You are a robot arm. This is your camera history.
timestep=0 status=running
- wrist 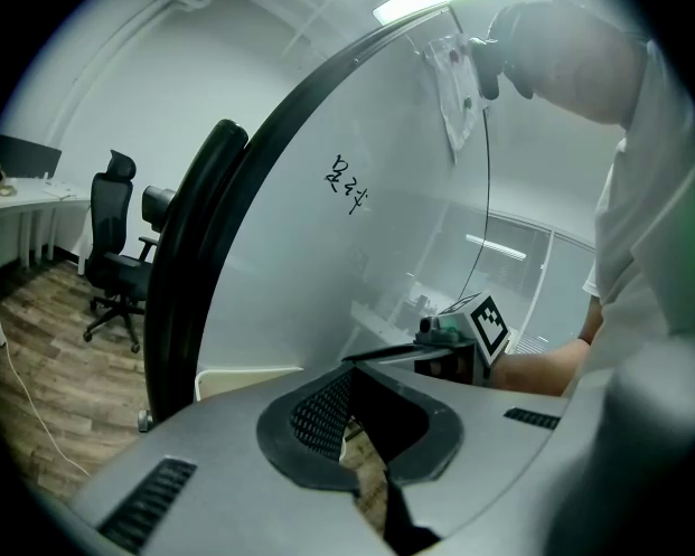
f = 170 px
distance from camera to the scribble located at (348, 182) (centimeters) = 13
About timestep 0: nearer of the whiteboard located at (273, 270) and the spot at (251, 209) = spot at (251, 209)
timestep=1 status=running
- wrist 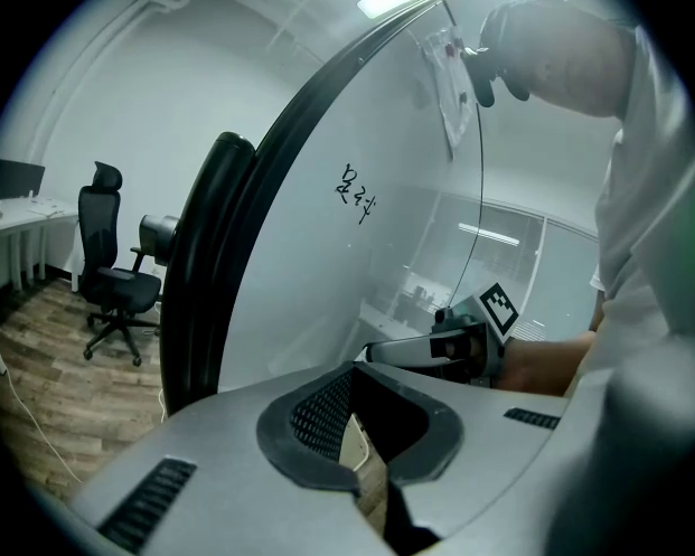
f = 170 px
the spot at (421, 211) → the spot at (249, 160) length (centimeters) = 22
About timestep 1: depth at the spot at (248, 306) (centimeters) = 10
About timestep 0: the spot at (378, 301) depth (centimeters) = 24
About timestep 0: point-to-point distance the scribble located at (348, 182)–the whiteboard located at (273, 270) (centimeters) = 9
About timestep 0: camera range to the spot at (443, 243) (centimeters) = 35
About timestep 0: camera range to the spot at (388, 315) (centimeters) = 29
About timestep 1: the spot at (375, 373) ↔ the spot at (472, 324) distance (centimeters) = 13
